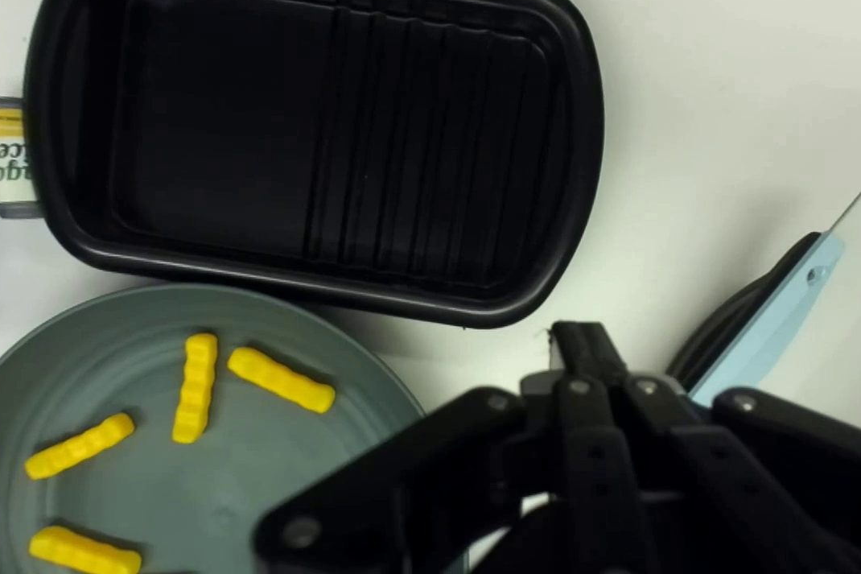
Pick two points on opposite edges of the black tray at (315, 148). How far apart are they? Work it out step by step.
True size ≈ 25.9 cm
Edges: (30, 160), (599, 160)
Size in the image = 599 − 30 = 569 px
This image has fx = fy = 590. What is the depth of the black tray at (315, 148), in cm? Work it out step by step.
Depth = focal length × true size / size in the image = 590 × 25.9 / 569 = 26.9 cm
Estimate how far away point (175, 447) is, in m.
0.306
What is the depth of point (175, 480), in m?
0.308
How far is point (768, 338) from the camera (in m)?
0.254
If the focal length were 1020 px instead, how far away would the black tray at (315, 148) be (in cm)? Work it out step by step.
Depth = focal length × true size / size in the image = 1020 × 25.9 / 569 = 46.4 cm
